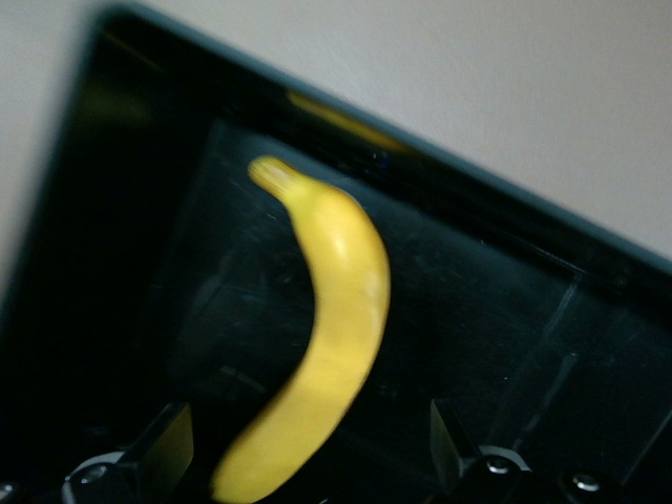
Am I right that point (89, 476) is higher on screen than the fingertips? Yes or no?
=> no
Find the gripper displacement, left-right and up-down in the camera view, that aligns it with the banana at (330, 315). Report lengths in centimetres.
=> right 0.6, then up 3.0
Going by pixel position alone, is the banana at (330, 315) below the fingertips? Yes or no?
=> no
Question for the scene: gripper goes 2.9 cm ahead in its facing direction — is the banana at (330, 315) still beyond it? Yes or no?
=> yes
